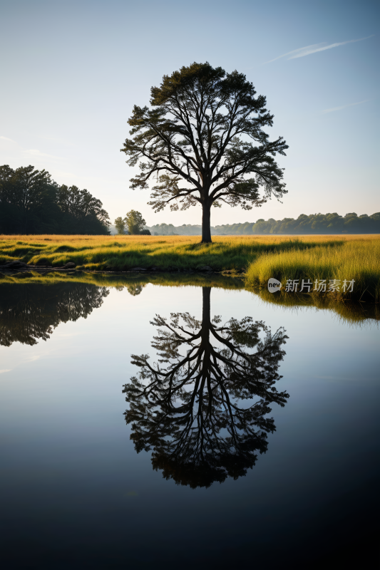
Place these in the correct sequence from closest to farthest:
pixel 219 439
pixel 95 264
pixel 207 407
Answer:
pixel 219 439 → pixel 207 407 → pixel 95 264

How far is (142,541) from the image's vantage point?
1954mm

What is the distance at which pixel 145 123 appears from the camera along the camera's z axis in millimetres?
26219

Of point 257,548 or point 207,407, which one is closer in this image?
point 257,548

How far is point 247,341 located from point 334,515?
3886 millimetres

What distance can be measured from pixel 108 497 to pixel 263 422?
1.56m

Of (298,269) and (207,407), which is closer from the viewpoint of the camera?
(207,407)

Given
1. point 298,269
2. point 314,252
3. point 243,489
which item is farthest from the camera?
point 314,252

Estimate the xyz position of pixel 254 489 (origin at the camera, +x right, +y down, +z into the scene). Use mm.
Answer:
(423, 1335, 2340)

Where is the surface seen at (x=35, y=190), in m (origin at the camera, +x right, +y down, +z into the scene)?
(-33.10, -20.21, 76.88)

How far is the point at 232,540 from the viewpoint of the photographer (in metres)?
1.96

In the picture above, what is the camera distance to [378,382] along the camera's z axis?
4.25 m

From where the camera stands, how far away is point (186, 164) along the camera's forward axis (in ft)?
89.3

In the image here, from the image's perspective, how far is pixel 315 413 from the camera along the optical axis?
3.46 metres

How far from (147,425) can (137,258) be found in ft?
72.3

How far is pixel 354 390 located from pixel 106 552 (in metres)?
3.12

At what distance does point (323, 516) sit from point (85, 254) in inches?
1039

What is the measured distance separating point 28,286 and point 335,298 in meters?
11.9

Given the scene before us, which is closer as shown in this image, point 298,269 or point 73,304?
point 73,304

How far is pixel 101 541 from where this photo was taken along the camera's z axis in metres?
1.97

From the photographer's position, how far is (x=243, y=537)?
1.97 metres

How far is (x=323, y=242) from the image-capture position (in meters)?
26.8

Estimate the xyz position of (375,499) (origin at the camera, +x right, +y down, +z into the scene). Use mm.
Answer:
(1164, 1350, 2256)
